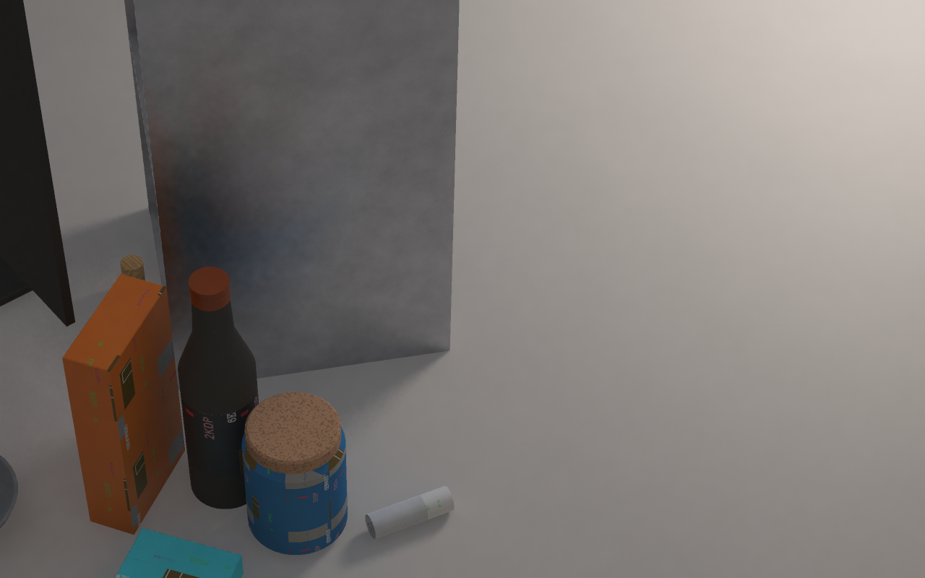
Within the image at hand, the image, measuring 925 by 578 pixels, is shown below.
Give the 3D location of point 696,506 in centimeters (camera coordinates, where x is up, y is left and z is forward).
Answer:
(-17.7, -19.1, 165.0)

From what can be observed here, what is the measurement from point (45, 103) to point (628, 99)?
57.7 centimetres

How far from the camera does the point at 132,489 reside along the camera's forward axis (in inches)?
62.41

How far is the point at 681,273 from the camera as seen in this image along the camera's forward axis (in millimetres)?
1841

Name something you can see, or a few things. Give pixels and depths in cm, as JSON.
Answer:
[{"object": "bottle", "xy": [215, 392], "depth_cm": 153.8}, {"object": "jar", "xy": [295, 473], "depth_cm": 153.2}]

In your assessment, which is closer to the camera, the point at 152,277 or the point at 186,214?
the point at 186,214

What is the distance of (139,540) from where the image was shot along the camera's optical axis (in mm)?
1581

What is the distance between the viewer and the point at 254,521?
1592 mm

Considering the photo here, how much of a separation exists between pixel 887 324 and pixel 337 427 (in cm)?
54.3

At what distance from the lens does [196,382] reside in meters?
1.537

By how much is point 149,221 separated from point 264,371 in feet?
0.749

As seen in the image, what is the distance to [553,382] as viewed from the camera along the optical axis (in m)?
1.742

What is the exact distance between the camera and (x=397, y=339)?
5.715 ft

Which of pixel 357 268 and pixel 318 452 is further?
pixel 357 268

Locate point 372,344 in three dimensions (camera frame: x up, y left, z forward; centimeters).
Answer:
(-4.8, 7.7, 173.9)

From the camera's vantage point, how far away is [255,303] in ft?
5.490

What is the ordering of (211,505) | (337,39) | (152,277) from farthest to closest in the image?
(152,277), (211,505), (337,39)

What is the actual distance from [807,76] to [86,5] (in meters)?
0.748
